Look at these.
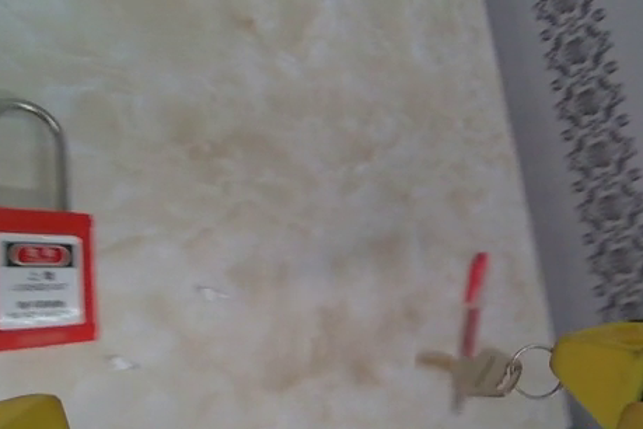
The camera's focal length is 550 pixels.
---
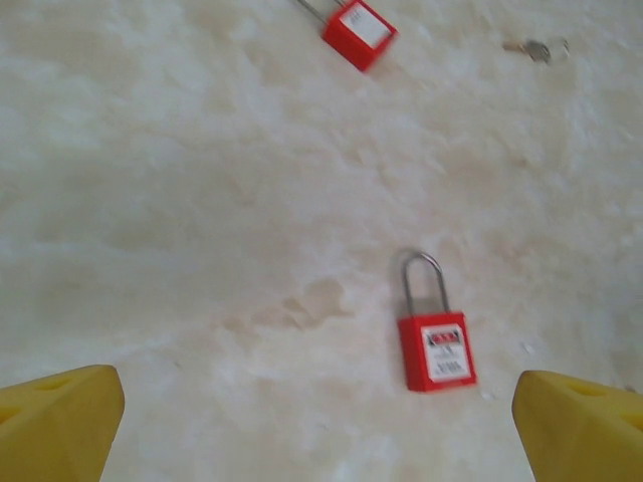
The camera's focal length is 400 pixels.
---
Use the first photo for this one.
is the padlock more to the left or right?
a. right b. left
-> b. left
